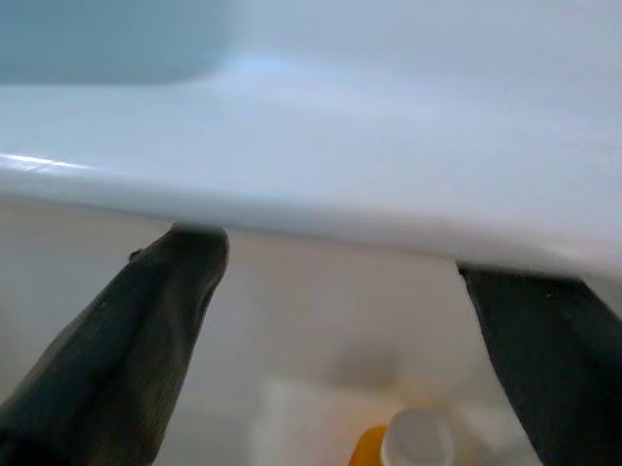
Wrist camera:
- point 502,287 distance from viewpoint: 72 millimeters.
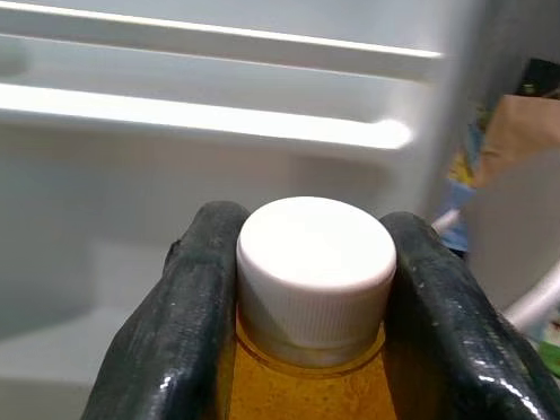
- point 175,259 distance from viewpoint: 73 millimeters.
